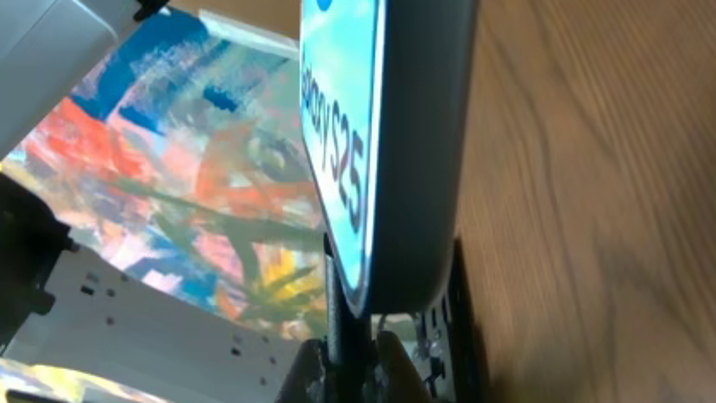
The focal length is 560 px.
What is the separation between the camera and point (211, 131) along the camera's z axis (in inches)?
37.45

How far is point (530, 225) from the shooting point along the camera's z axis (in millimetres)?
479

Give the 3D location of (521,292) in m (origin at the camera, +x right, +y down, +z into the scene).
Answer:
(0.133, 0.074, 0.466)

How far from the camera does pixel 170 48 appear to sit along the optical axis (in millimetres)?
833

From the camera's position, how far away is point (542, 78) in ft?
1.692

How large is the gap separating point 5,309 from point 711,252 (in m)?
0.388

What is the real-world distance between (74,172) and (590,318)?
95.7 cm

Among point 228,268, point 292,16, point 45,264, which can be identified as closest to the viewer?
point 45,264

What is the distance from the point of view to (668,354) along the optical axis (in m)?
0.327

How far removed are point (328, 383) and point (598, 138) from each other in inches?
15.72

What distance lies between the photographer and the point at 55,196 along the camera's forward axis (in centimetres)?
108.1

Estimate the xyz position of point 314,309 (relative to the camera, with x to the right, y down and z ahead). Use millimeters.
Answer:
(-109, 262, 1375)

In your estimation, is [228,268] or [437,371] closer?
[437,371]

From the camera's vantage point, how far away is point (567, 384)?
0.395m

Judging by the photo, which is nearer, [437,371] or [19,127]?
[19,127]

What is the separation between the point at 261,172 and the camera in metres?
1.026

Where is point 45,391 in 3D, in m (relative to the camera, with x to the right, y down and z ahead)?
(-0.874, 0.530, 1.533)

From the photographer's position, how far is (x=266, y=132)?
954 mm

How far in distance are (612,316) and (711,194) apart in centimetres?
9.9

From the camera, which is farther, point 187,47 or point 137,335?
point 187,47

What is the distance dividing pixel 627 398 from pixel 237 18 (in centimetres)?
67.0

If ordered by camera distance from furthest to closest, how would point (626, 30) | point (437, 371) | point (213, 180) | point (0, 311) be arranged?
point (213, 180) → point (437, 371) → point (626, 30) → point (0, 311)
